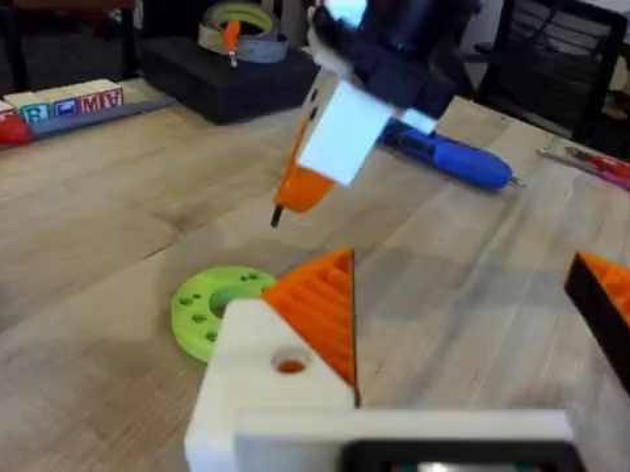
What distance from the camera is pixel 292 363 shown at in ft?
0.491

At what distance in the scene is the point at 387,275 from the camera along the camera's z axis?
1.459 feet

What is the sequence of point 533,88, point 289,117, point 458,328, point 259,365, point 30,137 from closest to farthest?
point 259,365
point 458,328
point 30,137
point 289,117
point 533,88

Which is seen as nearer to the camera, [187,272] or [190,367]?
[190,367]

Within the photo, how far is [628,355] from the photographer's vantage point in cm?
13.4

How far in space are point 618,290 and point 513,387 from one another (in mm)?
244

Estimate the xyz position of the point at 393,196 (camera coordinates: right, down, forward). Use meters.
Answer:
(0.095, -0.048, 0.570)

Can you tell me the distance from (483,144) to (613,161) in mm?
235

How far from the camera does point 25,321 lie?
339 millimetres

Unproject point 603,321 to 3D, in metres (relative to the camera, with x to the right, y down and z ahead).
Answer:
(0.093, 0.028, 0.148)

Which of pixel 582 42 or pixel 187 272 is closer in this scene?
pixel 187 272

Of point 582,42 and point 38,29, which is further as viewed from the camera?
point 38,29

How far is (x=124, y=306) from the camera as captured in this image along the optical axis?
0.364m

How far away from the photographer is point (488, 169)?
599 millimetres

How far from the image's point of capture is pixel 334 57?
0.754ft

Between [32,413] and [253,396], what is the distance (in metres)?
0.221

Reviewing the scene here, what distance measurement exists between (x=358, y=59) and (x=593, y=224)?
52.1cm

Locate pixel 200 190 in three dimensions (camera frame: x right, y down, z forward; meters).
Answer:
(-0.118, -0.047, 0.507)

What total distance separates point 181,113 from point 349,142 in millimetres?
455

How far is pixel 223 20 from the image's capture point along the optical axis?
712 millimetres

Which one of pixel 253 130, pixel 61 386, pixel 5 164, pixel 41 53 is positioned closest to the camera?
pixel 61 386

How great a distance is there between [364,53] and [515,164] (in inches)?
22.69

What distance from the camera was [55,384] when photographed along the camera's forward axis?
30.5cm
